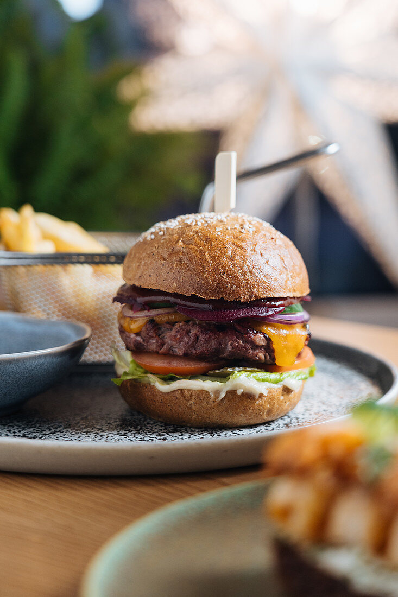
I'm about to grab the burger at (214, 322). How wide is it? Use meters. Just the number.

0.100

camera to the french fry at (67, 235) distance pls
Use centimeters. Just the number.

58.4

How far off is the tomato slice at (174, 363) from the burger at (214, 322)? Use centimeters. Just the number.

3.1

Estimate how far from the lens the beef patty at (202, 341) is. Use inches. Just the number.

17.4

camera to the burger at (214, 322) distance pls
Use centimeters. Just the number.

44.0

